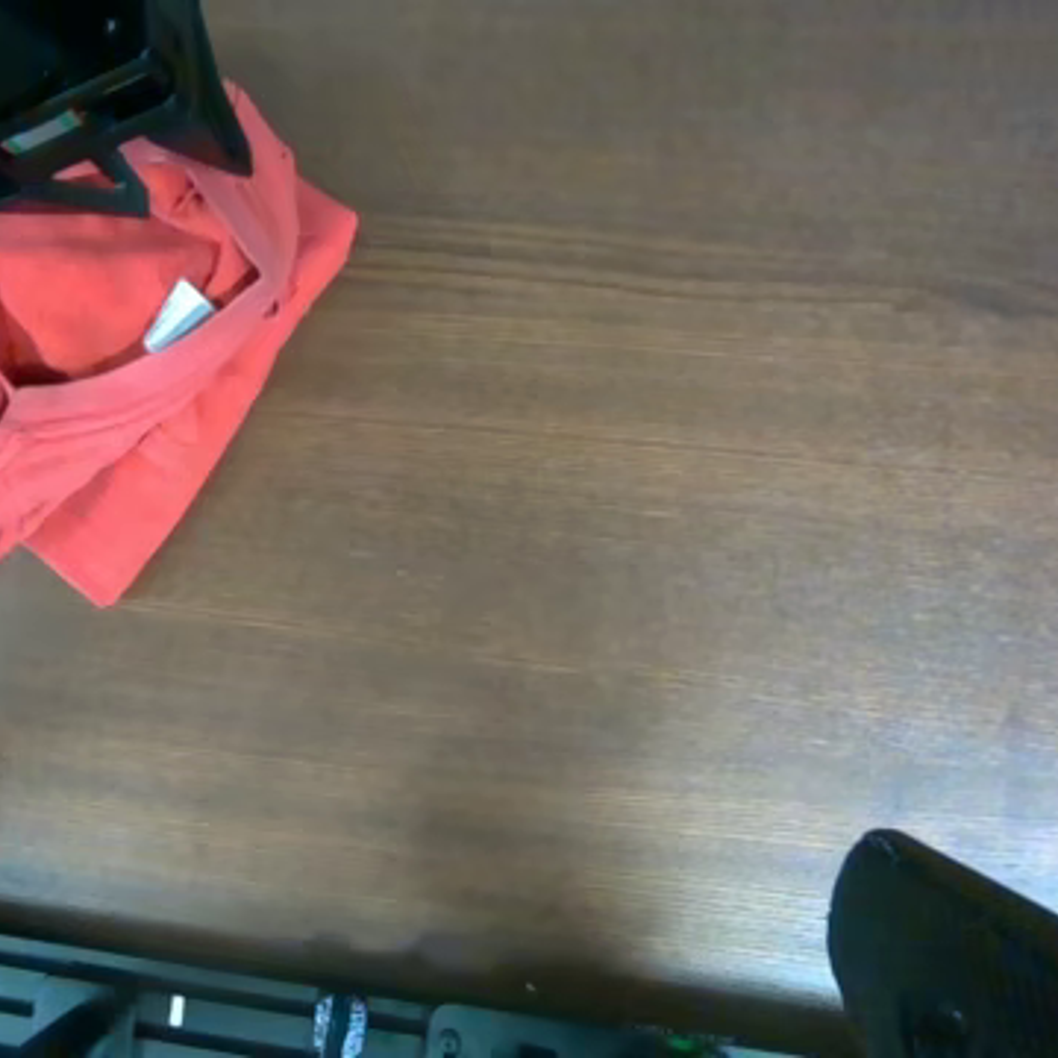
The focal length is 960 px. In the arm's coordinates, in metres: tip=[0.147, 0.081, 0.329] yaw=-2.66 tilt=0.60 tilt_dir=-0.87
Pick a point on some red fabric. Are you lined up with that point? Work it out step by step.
Red fabric: at (66, 427)
Spot straight below the gripper: (502, 723)
Offset right in the picture ≈ -0.183 m
Offset up in the picture ≈ 0.124 m
Picture right, in the arm's axes = (cos(yaw), sin(yaw)) = (cos(-2.66), sin(-2.66)) = (-0.886, -0.463)
Picture up, in the arm's axes = (-sin(yaw), cos(yaw)) = (0.463, -0.886)
Move = offset right · picture right + offset up · picture up = -0.183 · (-0.886, -0.463) + 0.124 · (0.463, -0.886) = (0.220, -0.025) m
New position = tip + move = (0.147, 0.081) + (0.220, -0.025) = (0.367, 0.056) m
Length of the move = √(0.220² + (-0.025)²) = 0.221 m
Lined up (within 0.02 m)? 0.221 ≥ 0.02, so no
